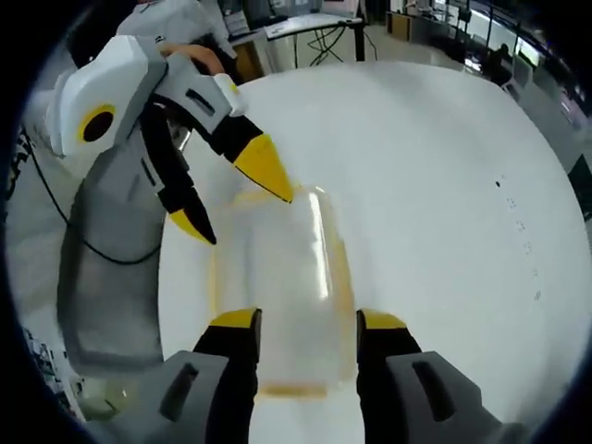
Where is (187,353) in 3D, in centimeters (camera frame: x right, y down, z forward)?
(-4.3, 4.7, 5.1)

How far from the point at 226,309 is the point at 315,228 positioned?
14.9 centimetres

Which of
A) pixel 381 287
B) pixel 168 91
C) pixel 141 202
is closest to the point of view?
pixel 168 91

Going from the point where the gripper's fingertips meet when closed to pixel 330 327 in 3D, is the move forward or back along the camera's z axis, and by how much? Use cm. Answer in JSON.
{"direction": "forward", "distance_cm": 5.6}

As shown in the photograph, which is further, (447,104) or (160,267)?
(447,104)

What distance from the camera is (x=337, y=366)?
6.46 inches

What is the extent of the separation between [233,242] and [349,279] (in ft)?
0.495

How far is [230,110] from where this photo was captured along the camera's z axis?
0.090 metres

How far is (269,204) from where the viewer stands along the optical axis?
0.257 meters

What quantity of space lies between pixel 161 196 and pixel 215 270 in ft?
0.413

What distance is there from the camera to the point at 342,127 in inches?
11.69

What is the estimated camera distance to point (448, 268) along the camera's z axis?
0.595 ft

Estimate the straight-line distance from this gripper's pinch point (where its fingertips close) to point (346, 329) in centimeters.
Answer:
8.3

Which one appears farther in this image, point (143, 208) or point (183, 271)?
point (143, 208)

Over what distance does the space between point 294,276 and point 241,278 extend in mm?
66

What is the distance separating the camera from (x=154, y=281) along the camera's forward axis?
0.267 meters

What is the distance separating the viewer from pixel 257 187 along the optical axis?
0.273m

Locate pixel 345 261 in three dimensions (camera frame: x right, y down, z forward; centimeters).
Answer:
(4.6, 4.1, 21.0)

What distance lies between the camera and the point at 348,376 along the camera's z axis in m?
0.157

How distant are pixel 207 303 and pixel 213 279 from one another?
33 millimetres

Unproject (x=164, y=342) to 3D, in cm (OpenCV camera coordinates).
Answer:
(-21.0, 17.9, 19.8)

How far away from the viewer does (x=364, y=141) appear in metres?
0.277

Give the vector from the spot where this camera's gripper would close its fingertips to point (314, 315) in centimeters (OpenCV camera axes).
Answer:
(0.0, 4.2, 6.5)

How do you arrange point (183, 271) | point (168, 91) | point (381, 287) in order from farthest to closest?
point (183, 271) → point (381, 287) → point (168, 91)

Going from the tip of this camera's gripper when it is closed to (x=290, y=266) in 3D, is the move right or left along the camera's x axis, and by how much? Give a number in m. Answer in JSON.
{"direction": "left", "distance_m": 0.026}

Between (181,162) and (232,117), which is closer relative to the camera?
(232,117)

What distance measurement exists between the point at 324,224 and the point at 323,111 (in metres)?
0.232
